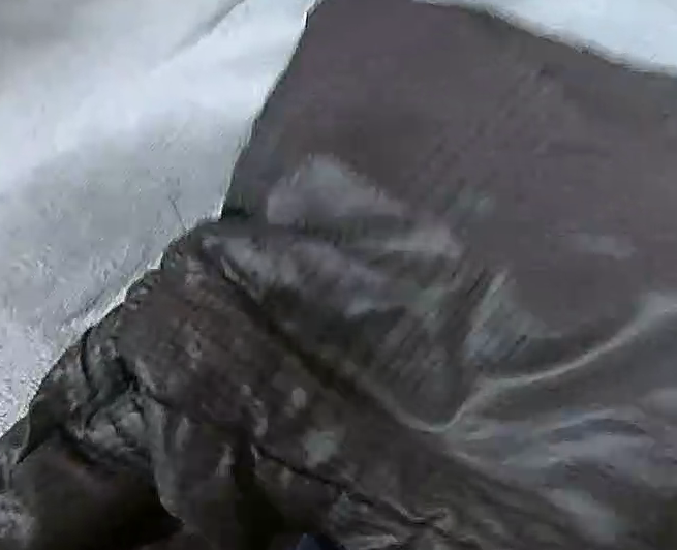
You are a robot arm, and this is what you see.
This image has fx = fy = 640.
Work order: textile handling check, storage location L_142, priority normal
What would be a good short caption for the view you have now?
Creased dark fabric on a pale surface
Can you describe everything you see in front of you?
A dark, slightly shiny piece of fabric fills most of the view, smooth toward the top and wrinkled and gathered toward the lower left. It lies against a pale, whitish surface that shows at the upper left and along the top right.
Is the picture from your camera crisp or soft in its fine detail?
Soft and somewhat blurry
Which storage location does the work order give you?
L_142
What's the z-distance of the point at pixel [532, 328] from the camera?
4.9 inches
